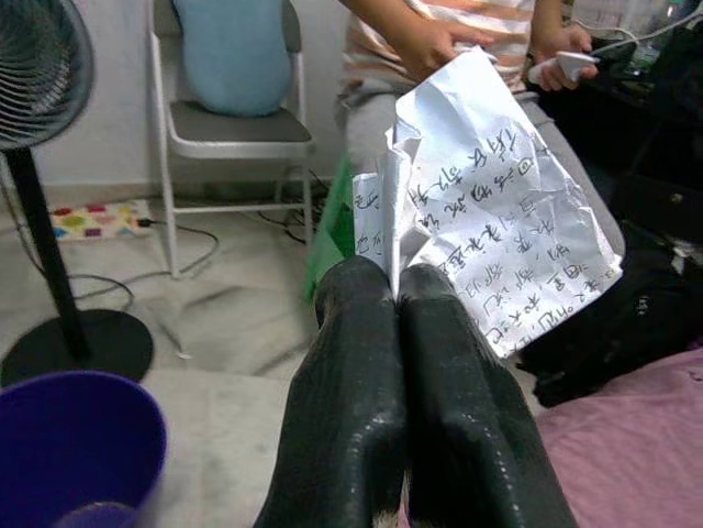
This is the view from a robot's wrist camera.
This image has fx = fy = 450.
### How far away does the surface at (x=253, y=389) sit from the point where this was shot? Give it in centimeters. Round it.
102 centimeters.

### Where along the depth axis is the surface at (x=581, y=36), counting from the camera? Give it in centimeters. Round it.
80 centimeters.

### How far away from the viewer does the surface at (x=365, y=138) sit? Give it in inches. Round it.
31 inches.

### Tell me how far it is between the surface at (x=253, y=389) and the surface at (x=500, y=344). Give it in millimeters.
974 millimeters.

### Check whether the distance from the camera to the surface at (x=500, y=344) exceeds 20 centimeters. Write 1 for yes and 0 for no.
0

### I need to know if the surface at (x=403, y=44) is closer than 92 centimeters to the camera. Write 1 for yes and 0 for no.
1

